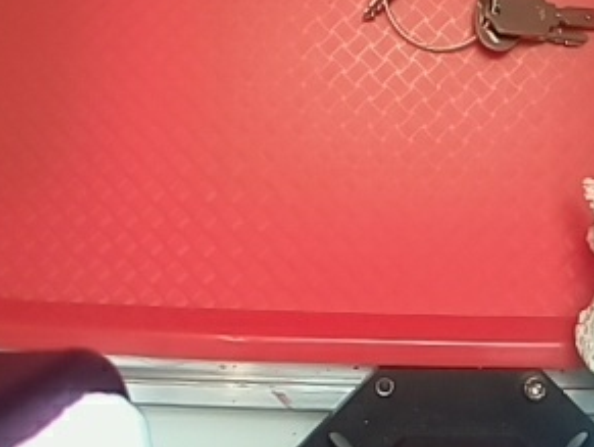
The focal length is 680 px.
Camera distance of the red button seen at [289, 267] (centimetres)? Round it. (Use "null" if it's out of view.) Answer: null
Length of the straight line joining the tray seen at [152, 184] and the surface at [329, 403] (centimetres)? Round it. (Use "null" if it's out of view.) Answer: 12
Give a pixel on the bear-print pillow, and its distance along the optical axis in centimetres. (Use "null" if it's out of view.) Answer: null
